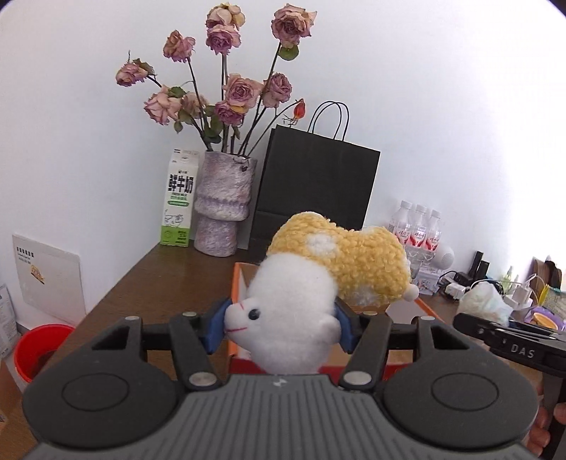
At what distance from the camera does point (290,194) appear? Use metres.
0.585
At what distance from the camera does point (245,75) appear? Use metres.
0.594
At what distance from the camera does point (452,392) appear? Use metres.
0.046
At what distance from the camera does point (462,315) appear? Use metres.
0.188
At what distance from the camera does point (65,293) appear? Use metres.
0.726
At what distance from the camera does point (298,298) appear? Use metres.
0.123
